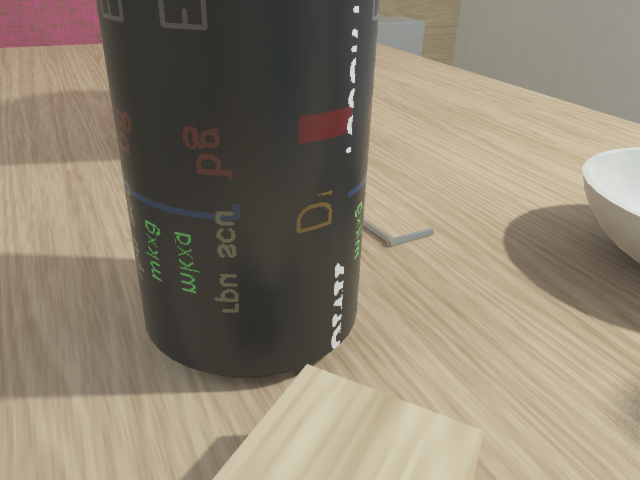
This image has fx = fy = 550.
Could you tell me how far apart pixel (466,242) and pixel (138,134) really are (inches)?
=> 6.9 inches
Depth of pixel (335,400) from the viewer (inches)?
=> 5.5 inches
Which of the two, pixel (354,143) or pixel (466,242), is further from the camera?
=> Pixel (466,242)
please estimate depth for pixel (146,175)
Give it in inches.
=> 6.0 inches
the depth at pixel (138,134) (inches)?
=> 5.8 inches
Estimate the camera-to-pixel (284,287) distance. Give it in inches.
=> 6.4 inches
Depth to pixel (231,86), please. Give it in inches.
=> 5.2 inches
